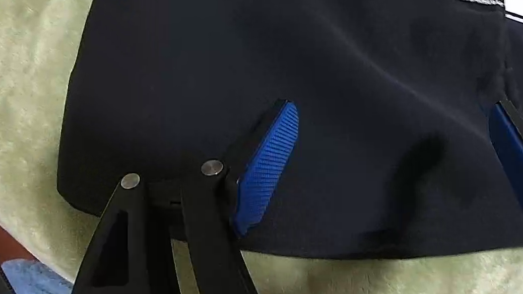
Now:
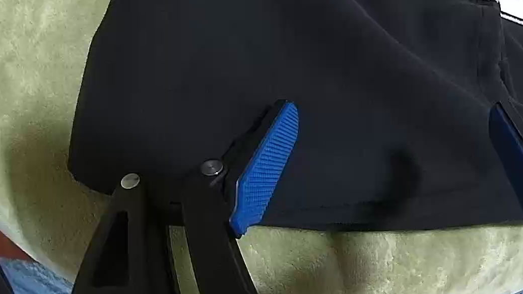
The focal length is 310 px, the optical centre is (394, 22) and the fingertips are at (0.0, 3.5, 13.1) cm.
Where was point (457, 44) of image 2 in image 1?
[453, 55]
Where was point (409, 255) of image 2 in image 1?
[387, 281]
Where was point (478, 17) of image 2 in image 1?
[478, 24]
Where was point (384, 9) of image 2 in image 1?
[369, 24]
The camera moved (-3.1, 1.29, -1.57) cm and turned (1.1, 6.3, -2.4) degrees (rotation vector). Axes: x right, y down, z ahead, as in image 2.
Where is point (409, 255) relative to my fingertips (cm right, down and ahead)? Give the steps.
In image 1: (387, 281)
Lens distortion: too large to triangulate
Depth: about 13.7 cm
Right of the camera: about 0.9 cm
Down from the camera: about 13.0 cm
From the fingertips = (right, down, depth) - fingertips = (0.9, 13.0, 13.7) - (0.0, 3.5, 13.1) = (0.9, 9.5, 0.6) cm
Would closing now pinch that exact spot? no
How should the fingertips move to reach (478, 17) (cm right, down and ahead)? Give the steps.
In image 1: (478, 24)
Lens distortion: small
Corrected for the turn = (478, 24) rotated by (-1.1, -6.3, 2.4) degrees = (442, 33)
Parallax in x = 442 - 478 = -36 px
Pixels from centre = 442 - 394 = 48 px
Depth = (focal length * move right - pixels from centre * move ahead) / parallax = (310 * (-3.1) - 48 * (-1.57)) / (-36) = (-961 - (-75.36)) / (-36) = -885.64 / (-36) = 24.6 cm
Right of the camera: about 6.9 cm
Down from the camera: about -0.4 cm
From the fingertips = (right, down, depth) - fingertips = (6.9, -0.4, 24.6) - (0.0, 3.5, 13.1) = (6.9, -3.9, 11.5) cm
Would closing now pinch that exact spot? no
